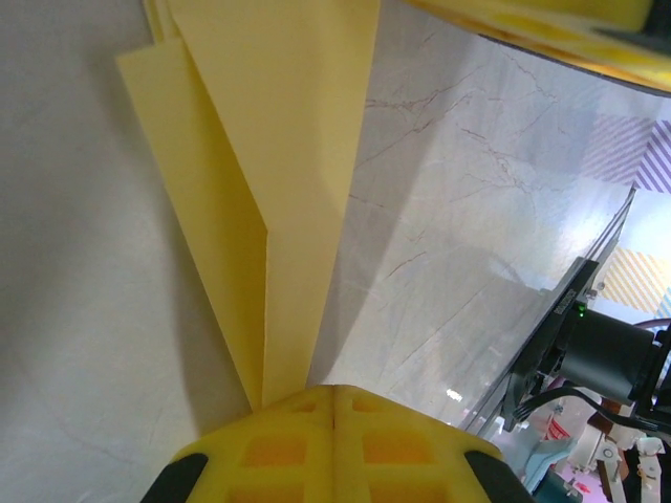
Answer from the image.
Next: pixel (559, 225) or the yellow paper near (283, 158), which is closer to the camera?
The yellow paper near (283, 158) is nearer.
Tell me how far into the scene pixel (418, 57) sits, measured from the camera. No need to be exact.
The camera is 8 centimeters from pixel (418, 57).
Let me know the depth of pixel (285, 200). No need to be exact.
It's about 6 centimeters away.
